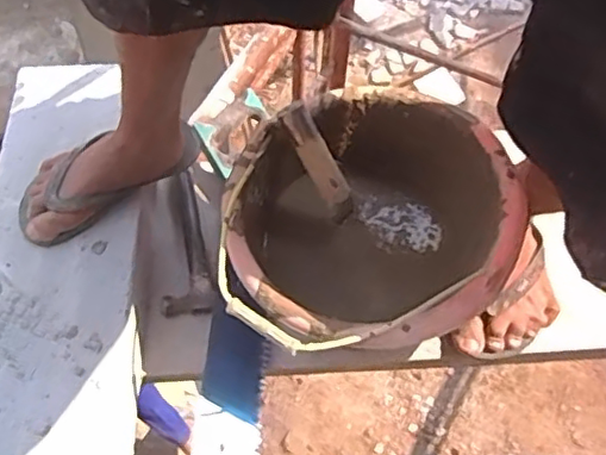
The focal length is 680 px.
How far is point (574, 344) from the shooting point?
2.758 ft

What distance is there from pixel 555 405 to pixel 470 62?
123.8 cm

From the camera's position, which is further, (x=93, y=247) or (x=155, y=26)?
(x=93, y=247)

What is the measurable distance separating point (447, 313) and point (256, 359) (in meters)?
0.237

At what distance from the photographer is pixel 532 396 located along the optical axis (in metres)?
2.189

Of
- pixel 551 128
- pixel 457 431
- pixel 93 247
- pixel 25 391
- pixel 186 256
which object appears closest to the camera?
pixel 551 128

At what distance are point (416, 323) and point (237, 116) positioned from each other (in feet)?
1.347

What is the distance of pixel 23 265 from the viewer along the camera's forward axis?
740 millimetres

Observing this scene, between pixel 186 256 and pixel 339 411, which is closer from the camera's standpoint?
pixel 186 256

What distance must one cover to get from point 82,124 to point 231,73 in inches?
11.13

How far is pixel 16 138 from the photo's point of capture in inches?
32.00

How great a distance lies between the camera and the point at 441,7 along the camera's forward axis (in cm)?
275.5

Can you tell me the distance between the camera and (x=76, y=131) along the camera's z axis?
2.749ft

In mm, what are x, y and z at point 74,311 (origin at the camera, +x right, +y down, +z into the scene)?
(-254, 93, 719)

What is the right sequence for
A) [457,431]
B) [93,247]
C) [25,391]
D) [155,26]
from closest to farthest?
[155,26], [25,391], [93,247], [457,431]

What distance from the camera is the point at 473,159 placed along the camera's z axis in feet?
2.740

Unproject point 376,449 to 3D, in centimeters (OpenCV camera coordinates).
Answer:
(20.4, 66.3, 209.9)

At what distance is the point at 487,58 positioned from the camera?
2687mm

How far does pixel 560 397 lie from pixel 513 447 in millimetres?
210

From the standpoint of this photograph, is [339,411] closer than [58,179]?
No

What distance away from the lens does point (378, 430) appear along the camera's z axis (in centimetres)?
214.2

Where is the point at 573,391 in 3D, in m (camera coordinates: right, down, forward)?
(0.771, 0.485, 2.200)

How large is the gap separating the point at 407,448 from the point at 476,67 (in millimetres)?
1399
